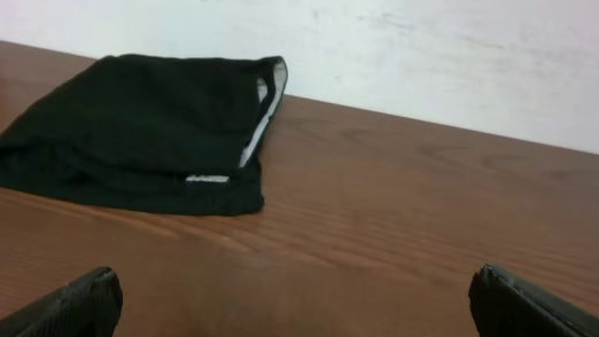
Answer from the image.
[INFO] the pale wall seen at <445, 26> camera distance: 20.8 inches
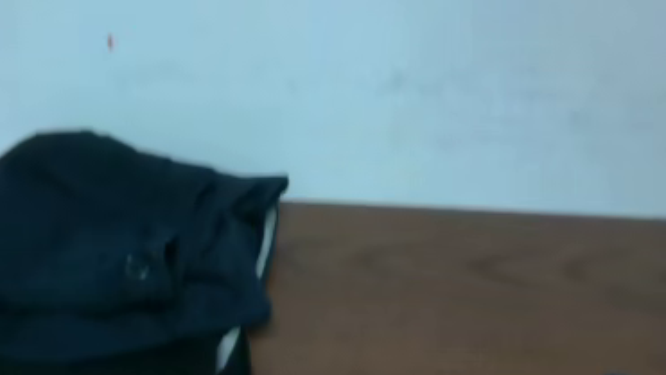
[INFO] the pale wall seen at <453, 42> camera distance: 22.0 inches
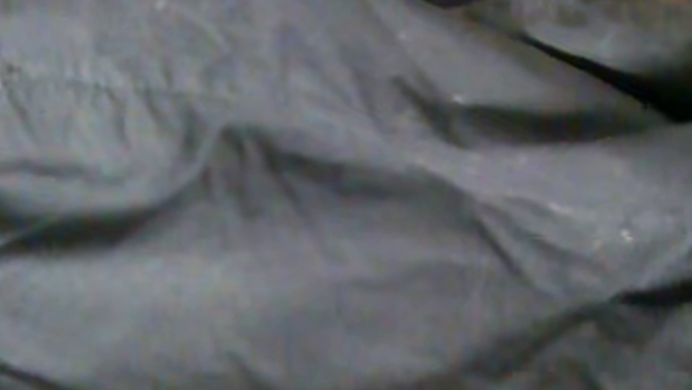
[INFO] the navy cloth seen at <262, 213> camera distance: 9.3 inches
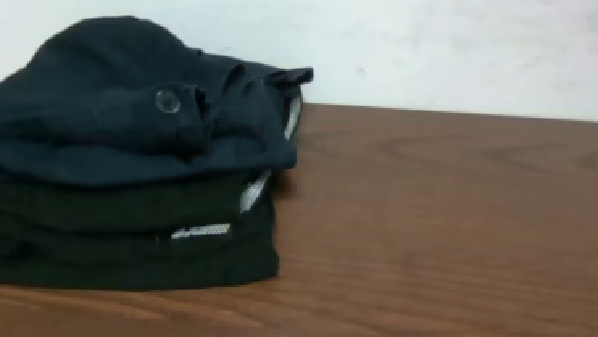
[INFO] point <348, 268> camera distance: 14.5 inches
